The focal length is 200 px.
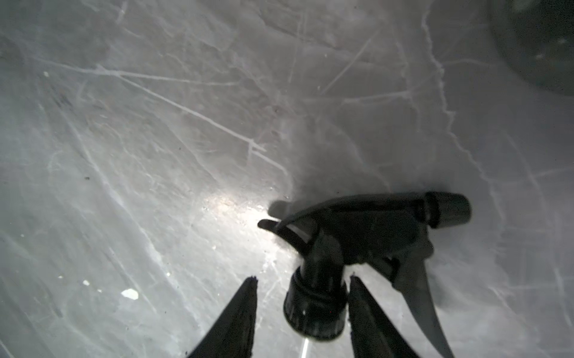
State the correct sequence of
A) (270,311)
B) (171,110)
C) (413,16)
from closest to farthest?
(413,16) < (171,110) < (270,311)

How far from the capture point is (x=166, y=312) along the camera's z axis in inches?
5.50

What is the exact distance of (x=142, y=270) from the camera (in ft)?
0.44

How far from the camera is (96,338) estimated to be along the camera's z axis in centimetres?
15.7

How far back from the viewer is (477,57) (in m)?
0.08

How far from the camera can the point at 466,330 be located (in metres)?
0.11

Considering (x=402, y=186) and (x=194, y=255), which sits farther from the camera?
(x=194, y=255)

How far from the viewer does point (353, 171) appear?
9.9 cm

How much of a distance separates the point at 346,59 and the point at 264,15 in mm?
41

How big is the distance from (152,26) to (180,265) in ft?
0.41

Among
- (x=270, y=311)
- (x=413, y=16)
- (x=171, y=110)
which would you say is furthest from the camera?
(x=270, y=311)

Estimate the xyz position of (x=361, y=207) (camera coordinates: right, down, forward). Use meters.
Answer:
(0.030, 0.014, 0.093)

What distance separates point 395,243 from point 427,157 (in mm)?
40

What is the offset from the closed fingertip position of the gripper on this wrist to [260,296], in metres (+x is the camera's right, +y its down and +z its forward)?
(-0.023, 0.020, 0.029)

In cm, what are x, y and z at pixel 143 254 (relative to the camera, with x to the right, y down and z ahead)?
(-10.0, 4.8, 13.1)

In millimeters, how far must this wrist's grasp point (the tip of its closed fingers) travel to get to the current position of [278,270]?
26

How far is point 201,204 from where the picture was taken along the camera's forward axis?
0.381ft

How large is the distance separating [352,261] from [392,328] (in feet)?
0.09

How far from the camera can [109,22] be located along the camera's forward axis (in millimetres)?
101

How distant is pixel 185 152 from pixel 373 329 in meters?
0.11

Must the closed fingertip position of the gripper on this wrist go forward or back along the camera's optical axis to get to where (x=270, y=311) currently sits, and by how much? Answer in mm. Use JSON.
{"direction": "forward", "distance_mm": 31}

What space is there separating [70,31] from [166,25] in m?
0.06

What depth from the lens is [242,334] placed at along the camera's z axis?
0.08 metres

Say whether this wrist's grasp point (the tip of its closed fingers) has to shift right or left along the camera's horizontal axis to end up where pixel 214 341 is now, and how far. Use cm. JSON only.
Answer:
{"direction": "left", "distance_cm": 2.6}

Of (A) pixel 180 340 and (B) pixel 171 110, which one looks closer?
(B) pixel 171 110

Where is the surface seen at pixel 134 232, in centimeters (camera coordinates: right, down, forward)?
(-10.3, 3.5, 12.8)
